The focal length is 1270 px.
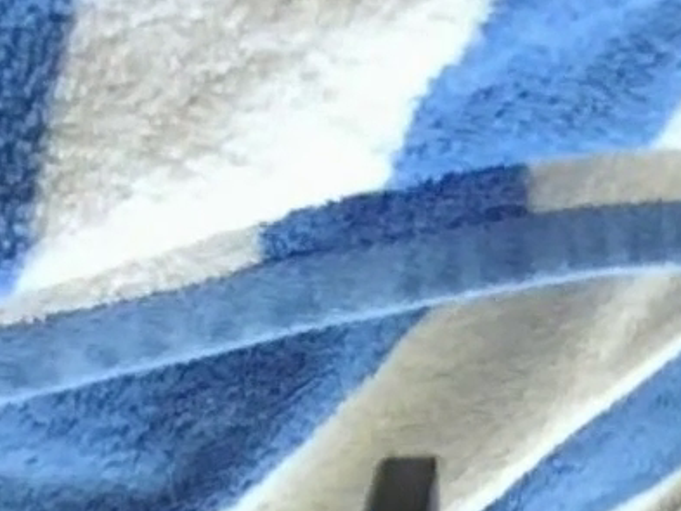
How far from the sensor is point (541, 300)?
315 mm

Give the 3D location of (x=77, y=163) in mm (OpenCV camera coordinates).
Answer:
(-40, -14, 210)

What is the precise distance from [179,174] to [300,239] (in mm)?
55

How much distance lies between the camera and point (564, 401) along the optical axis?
315mm

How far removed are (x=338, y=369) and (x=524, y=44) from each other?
9.2cm

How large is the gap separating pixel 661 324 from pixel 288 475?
10.2cm

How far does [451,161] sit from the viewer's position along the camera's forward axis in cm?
26.5

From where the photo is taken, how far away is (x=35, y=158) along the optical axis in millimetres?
208

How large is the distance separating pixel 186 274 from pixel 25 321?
0.102 feet

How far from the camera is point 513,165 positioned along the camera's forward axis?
0.292 metres

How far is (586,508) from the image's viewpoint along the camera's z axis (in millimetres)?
374

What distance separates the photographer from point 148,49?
20.8 cm

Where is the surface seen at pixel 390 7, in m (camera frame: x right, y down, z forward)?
(0.009, -0.041, 0.218)

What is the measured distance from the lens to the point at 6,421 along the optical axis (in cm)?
27.1

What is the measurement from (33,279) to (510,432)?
0.138 meters

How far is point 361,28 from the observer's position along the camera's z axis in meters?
0.217

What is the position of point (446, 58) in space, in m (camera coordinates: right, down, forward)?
(0.019, -0.036, 0.232)
